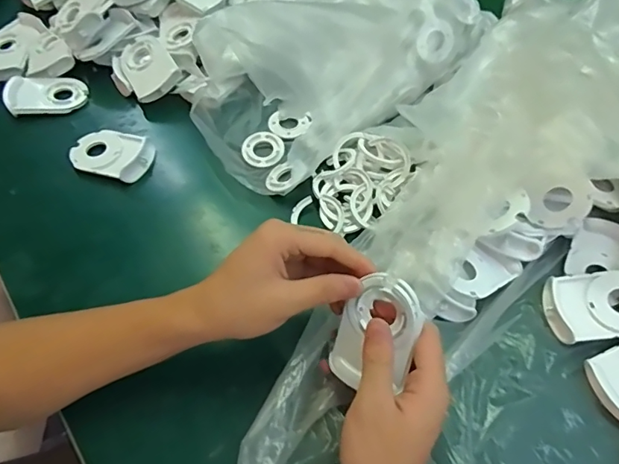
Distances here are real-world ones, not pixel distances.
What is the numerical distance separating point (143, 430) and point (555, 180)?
398mm

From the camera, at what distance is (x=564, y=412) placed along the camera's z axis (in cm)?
36.4

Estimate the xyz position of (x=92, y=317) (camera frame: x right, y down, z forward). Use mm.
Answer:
(-151, 60, 342)

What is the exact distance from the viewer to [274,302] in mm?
319

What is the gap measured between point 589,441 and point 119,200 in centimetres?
45.5

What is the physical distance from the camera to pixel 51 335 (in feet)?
1.09

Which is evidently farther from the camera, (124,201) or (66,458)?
(66,458)

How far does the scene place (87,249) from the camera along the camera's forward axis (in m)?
0.45

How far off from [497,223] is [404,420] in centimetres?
19.1

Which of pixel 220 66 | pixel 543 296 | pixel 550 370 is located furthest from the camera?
pixel 220 66

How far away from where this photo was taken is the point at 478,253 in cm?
42.6

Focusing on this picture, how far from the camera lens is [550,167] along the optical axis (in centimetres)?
42.8

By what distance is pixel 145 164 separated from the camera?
0.50m

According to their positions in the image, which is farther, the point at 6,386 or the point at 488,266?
the point at 488,266

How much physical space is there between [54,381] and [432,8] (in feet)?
1.61

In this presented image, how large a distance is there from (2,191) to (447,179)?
1.417ft

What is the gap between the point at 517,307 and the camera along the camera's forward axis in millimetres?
419

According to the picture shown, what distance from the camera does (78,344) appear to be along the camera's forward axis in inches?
12.82

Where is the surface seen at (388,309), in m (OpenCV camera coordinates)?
(0.056, 0.054, 0.340)

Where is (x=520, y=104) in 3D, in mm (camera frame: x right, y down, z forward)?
(161, -97, 368)

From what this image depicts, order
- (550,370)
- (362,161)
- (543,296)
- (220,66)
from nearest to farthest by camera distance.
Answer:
(550,370)
(543,296)
(362,161)
(220,66)

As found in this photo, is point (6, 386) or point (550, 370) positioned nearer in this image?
point (6, 386)

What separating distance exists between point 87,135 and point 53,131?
4.4 cm
